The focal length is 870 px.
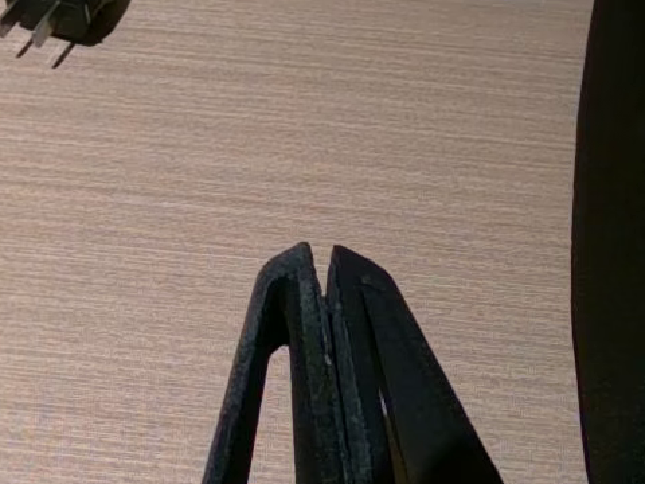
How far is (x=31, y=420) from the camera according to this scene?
0.200m

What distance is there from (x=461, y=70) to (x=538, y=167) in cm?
4.5

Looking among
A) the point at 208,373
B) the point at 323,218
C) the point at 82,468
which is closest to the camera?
the point at 82,468

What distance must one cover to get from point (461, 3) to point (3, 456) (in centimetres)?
21.7

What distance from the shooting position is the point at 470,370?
225 millimetres

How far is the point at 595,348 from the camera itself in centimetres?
21.7

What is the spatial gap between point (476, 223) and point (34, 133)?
0.133m

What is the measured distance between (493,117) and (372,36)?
0.166 feet

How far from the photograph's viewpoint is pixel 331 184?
256 millimetres

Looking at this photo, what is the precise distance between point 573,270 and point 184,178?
112 mm

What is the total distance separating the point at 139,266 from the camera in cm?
23.1

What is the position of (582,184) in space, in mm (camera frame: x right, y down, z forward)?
(73, -16, 255)

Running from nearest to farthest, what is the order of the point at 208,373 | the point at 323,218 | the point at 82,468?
the point at 82,468 → the point at 208,373 → the point at 323,218

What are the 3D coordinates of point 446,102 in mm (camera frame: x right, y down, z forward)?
(39, -44, 282)

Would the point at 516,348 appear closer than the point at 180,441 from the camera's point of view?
No

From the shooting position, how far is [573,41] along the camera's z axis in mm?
307

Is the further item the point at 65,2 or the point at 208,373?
the point at 65,2

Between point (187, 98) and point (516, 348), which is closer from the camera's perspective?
point (516, 348)

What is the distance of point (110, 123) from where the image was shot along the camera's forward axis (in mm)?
262

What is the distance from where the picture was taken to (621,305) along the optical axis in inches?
8.07

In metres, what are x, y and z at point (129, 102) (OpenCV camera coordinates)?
(-0.060, -0.043, 0.268)

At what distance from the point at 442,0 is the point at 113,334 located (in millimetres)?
173

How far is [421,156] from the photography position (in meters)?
0.267
